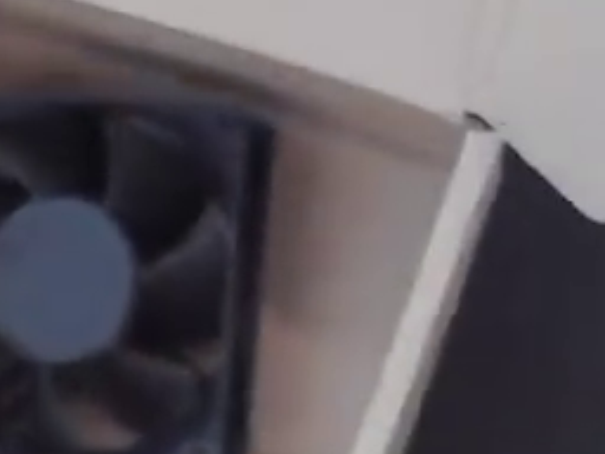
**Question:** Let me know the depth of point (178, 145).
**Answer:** The z-distance from the camera to point (178, 145) is 32.6 cm.

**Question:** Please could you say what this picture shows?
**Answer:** It is a blurry close-up of a dark fan with a round bluish-grey centre, beside a pale slanted edge and a dark surface.

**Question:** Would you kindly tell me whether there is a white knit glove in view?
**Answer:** No, there is no white knit glove in view.

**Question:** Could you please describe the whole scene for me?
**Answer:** A dark cooling fan with a round bluish-grey hub sits on the left, partly cut off by the edge of the photo, against a brownish-beige surface. To its right, a pale slanted strip borders a dark area, and a plain whitish surface fills the top. The image is rather blurry.

